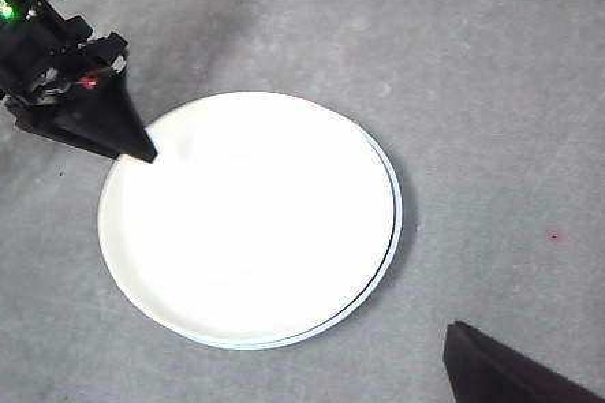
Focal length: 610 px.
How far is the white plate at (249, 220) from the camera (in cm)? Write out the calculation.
Actual span ~ 21.5 cm
Edges: (97, 220), (402, 220)
Span in pixels = 402 - 97 = 305 px
Depth = focal length * actual span / span in pixels = 610 * 21.5 / 305 = 43.0 cm
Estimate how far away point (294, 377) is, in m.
0.39
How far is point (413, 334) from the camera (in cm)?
38.5
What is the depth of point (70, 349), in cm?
43.2
